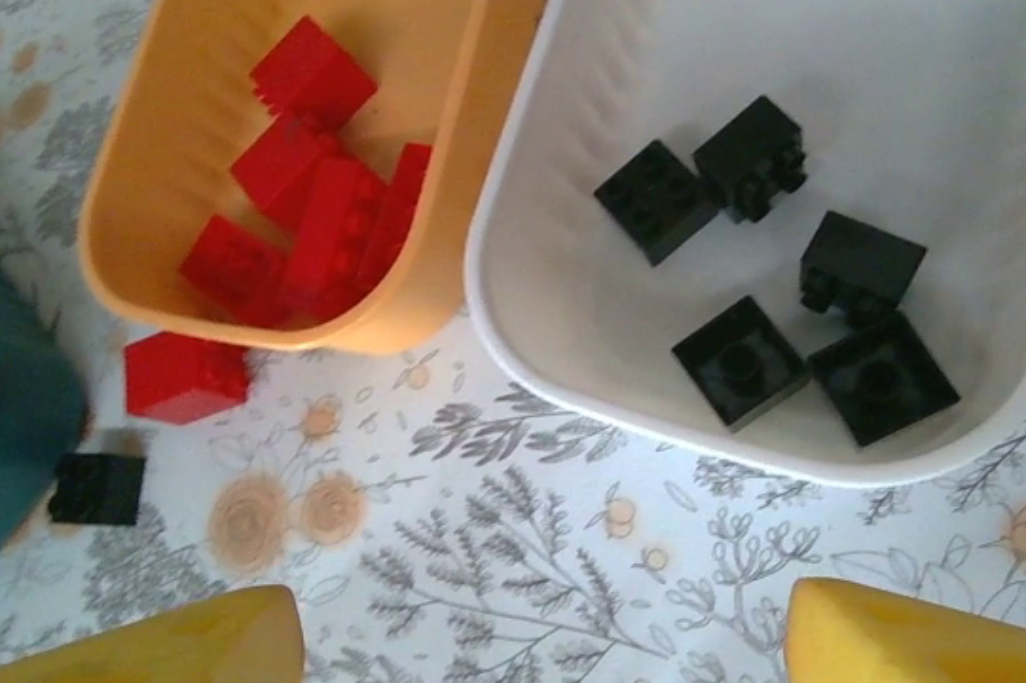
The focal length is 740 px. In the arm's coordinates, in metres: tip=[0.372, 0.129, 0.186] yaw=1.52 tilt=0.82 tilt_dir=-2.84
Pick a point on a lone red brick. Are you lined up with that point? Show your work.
Lone red brick: at (184, 376)
Going straight down, the gripper lands at: (719, 590)
Gap right in the image ≈ -0.205 m
Gap up in the image ≈ 0.087 m
Image right, in the arm's axes = (cos(yaw), sin(yaw)) = (cos(1.52), sin(1.52)) = (0.051, 0.999)
Image up, in the arm's axes = (-sin(yaw), cos(yaw)) = (-0.999, 0.051)
Move = gap right * image right + gap up * image up = -0.205 * (0.051, 0.999) + 0.087 * (-0.999, 0.051) = (-0.097, -0.200) m
New position = tip + move = (0.372, 0.129) + (-0.097, -0.200) = (0.275, -0.071) m
Distance to move = sqrt((-0.097)^2 + (-0.200)^2) = 0.222 m
Lined up (within 0.02 m)? 0.222 >= 0.02, so no
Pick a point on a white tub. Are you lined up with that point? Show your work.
White tub: at (985, 36)
Going straight down, the gripper lands at: (719, 590)
Gap right in the image ≈ 0.110 m
Gap up in the image ≈ 0.183 m
Image right, in the arm's axes = (cos(yaw), sin(yaw)) = (cos(1.52), sin(1.52)) = (0.051, 0.999)
Image up, in the arm's axes = (-sin(yaw), cos(yaw)) = (-0.999, 0.051)
Move = gap right * image right + gap up * image up = 0.110 * (0.051, 0.999) + 0.183 * (-0.999, 0.051) = (-0.177, 0.119) m
New position = tip + move = (0.372, 0.129) + (-0.177, 0.119) = (0.195, 0.248) m
Distance to move = sqrt((-0.177)^2 + 0.119^2) = 0.213 m
Lined up (within 0.02 m)? 0.213 >= 0.02, so no
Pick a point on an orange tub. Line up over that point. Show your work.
Orange tub: at (209, 54)
Going straight down, the gripper lands at: (719, 590)
Gap right in the image ≈ -0.202 m
Gap up in the image ≈ 0.237 m
Image right, in the arm's axes = (cos(yaw), sin(yaw)) = (cos(1.52), sin(1.52)) = (0.051, 0.999)
Image up, in the arm's axes = (-sin(yaw), cos(yaw)) = (-0.999, 0.051)
Move = gap right * image right + gap up * image up = -0.202 * (0.051, 0.999) + 0.237 * (-0.999, 0.051) = (-0.247, -0.190) m
New position = tip + move = (0.372, 0.129) + (-0.247, -0.190) = (0.125, -0.061) m
Distance to move = sqrt((-0.247)^2 + (-0.190)^2) = 0.312 m
Lined up before moving (within 0.02 m)? 0.312 >= 0.02, so no
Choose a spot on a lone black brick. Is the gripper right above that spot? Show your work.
Lone black brick: at (99, 486)
Going straight down, the gripper lands at: (719, 590)
Gap right in the image ≈ -0.259 m
Gap up in the image ≈ 0.046 m
Image right, in the arm's axes = (cos(yaw), sin(yaw)) = (cos(1.52), sin(1.52)) = (0.051, 0.999)
Image up, in the arm's axes = (-sin(yaw), cos(yaw)) = (-0.999, 0.051)
Move = gap right * image right + gap up * image up = -0.259 * (0.051, 0.999) + 0.046 * (-0.999, 0.051) = (-0.059, -0.256) m
New position = tip + move = (0.372, 0.129) + (-0.059, -0.256) = (0.313, -0.127) m
Distance to move = sqrt((-0.059)^2 + (-0.256)^2) = 0.263 m
Lined up (within 0.02 m)? 0.263 >= 0.02, so no
